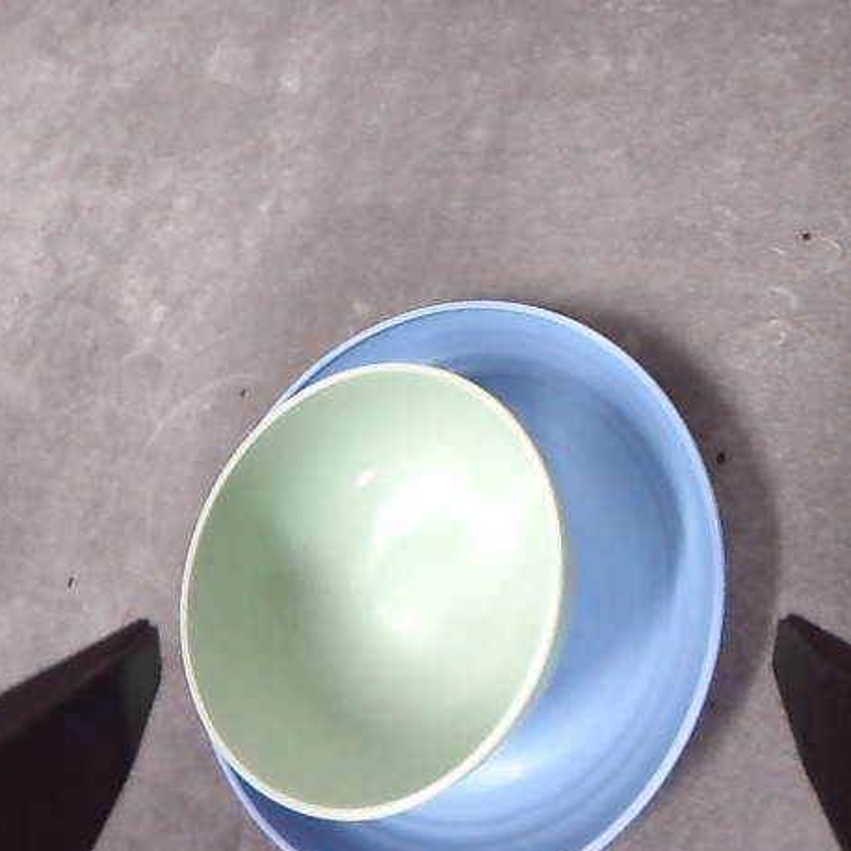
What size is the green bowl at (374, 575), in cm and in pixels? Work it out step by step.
Physical size: about 12.3 cm
Opposite edges: (371, 366), (371, 816)
Apparent size = 816 - 366 = 450 px
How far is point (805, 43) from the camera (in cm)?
30.8
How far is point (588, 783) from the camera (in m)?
0.255
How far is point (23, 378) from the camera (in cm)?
46.2
